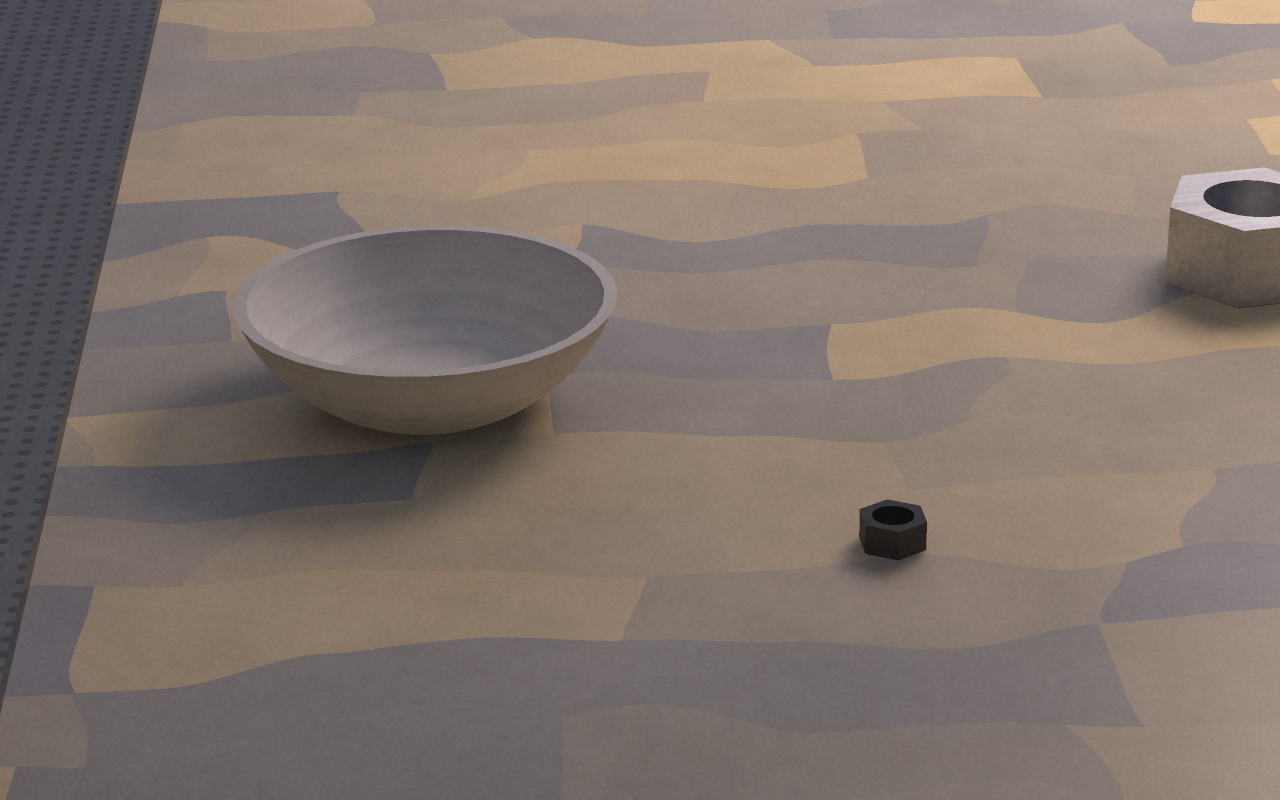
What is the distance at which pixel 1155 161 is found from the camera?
0.839 m

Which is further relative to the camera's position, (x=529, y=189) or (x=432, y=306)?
(x=529, y=189)

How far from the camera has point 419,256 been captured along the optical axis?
73.2cm

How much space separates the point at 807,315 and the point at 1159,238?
0.341 feet

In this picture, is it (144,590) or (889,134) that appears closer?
(144,590)

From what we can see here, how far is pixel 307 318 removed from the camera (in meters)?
0.716

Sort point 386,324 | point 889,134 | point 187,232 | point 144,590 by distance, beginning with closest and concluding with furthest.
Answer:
point 144,590
point 386,324
point 187,232
point 889,134

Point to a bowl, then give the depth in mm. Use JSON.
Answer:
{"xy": [426, 323], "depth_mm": 729}

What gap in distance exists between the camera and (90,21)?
3.572 m

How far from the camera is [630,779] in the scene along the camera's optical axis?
1.828ft

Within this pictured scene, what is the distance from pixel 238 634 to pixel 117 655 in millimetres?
24

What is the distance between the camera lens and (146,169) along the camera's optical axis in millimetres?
843

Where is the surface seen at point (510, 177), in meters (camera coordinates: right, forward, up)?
(-0.035, 0.834, 0.060)

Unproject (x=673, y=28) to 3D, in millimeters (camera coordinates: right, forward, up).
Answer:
(10, 948, 115)

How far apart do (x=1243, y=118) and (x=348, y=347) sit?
0.952 ft

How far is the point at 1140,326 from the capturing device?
738 mm

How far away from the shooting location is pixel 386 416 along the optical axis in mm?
671

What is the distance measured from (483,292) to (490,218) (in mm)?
80
